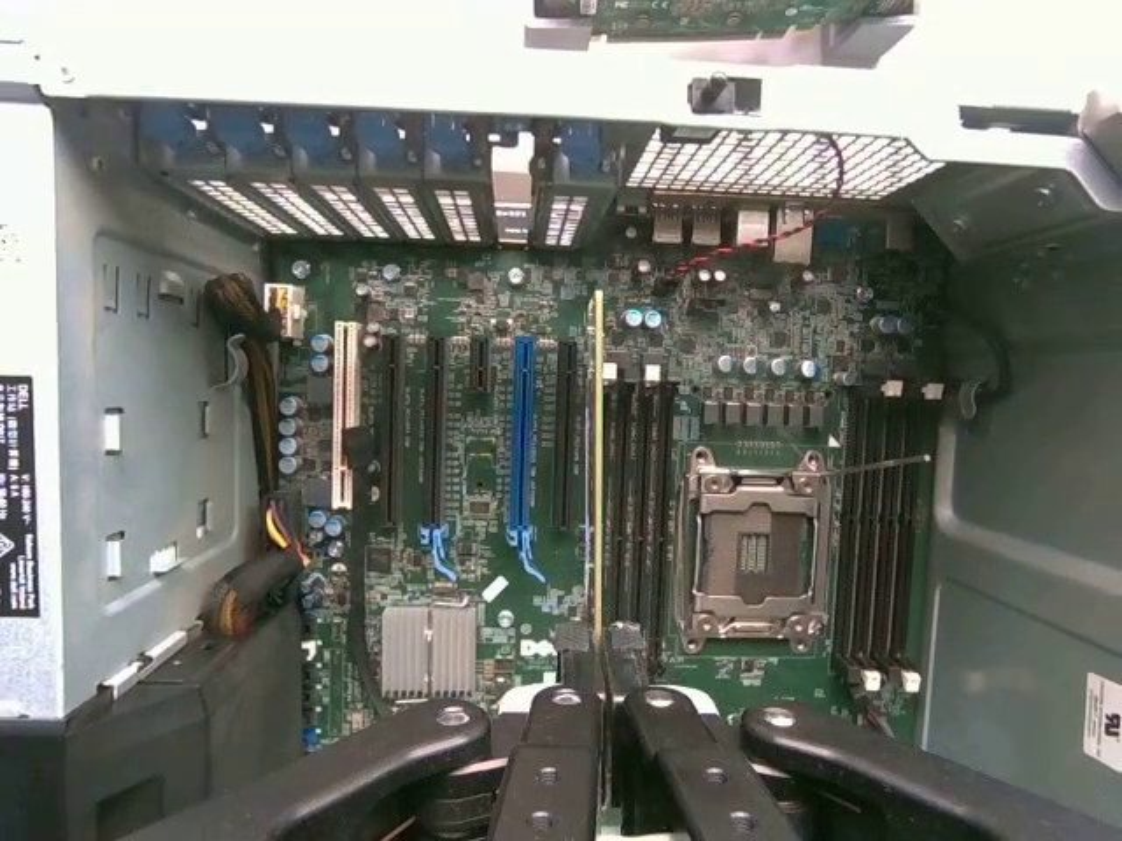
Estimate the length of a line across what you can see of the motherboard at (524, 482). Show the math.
Actual size ≈ 31.8 cm
Endpoints: (284, 487), (928, 476)
Apparent size = √((928 - 284)² + (487 - 476)²) = 644 px
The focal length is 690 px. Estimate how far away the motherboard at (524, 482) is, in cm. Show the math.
Depth = focal length × actual size / apparent size = 690 × 31.8 / 644 = 34.1 cm
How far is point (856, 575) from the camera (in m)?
0.348
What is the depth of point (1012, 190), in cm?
23.7
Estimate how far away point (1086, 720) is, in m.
0.255
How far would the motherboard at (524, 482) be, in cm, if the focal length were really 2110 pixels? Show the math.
Depth = focal length × actual size / apparent size = 2110 × 31.8 / 644 = 104.2 cm
